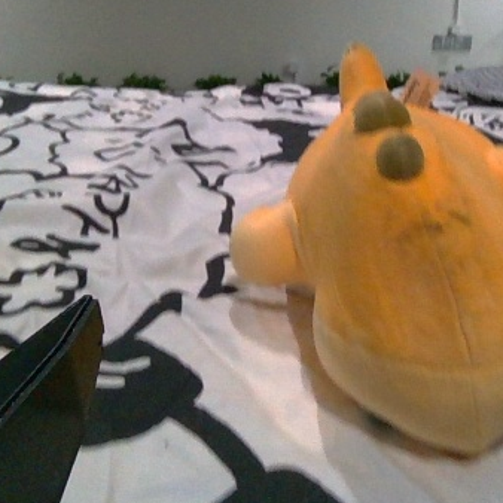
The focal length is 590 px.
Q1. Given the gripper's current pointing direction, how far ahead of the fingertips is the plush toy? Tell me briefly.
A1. About 87 mm.

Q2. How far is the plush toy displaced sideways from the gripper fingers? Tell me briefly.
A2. Should be 38 mm right.

